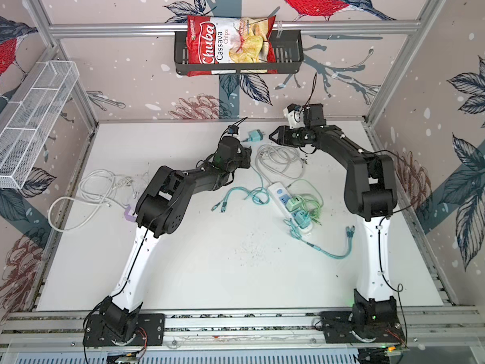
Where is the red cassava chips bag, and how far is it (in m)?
(210, 39), 0.908 m
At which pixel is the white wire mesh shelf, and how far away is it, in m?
(29, 121), 0.811 m
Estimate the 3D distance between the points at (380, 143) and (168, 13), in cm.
97.8
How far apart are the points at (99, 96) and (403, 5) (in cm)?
113.9
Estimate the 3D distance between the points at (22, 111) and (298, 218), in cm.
84.3
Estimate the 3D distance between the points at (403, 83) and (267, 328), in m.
0.975
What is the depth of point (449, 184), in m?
0.856
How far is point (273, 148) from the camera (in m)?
1.116
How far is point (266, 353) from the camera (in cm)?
71.7
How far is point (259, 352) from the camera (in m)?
0.719
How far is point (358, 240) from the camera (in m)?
0.668
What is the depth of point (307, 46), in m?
1.047
